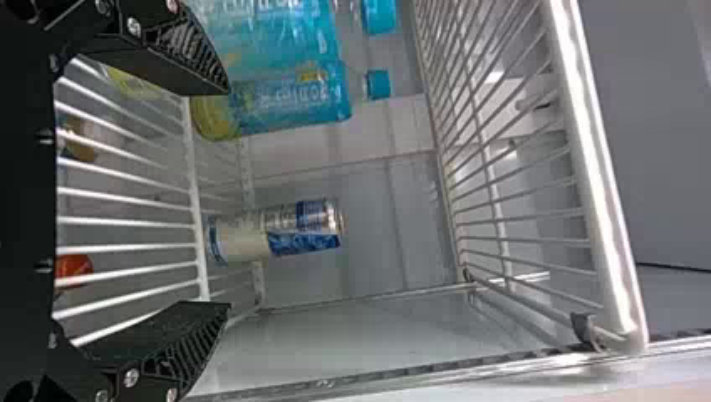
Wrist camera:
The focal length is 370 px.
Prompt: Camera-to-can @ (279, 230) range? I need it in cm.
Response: 34.4 cm

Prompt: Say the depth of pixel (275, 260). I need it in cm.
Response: 51.4 cm

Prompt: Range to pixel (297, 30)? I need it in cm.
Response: 24.1 cm

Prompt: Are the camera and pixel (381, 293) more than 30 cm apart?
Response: yes

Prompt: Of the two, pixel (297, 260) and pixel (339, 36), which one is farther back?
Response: pixel (297, 260)

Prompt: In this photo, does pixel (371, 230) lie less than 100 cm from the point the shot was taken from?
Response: yes

